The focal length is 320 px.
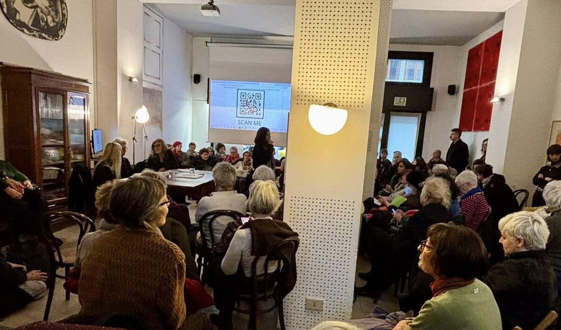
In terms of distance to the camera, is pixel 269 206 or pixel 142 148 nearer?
pixel 269 206

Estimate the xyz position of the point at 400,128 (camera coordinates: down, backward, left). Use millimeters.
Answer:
(-1004, -8798, -3286)

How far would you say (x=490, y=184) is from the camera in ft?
12.9

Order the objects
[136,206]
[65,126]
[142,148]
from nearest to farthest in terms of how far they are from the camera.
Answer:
[136,206] < [65,126] < [142,148]

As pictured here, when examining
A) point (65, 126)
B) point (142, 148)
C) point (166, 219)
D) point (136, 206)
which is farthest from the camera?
point (142, 148)

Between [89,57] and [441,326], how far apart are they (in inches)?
237

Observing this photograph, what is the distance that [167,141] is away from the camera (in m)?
7.97

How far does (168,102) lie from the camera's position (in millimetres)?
7733

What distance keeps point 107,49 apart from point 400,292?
220 inches

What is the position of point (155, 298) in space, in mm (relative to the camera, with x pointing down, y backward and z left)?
(507, -1251, 477)

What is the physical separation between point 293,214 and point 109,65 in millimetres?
4766

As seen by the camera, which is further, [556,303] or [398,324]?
[556,303]

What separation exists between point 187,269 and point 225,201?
25.3 inches

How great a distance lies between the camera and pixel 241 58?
26.6 feet

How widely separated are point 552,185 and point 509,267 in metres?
1.10

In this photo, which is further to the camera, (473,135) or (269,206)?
(473,135)

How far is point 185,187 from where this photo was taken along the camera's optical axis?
13.4 feet

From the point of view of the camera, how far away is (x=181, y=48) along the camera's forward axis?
8.22 m

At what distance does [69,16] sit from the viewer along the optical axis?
4809 millimetres

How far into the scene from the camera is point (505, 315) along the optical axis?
1.70m

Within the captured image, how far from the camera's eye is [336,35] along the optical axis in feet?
6.83

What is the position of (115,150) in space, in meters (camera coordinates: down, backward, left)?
(-0.18, -3.93, 1.98)

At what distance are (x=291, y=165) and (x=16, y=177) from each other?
9.11 feet
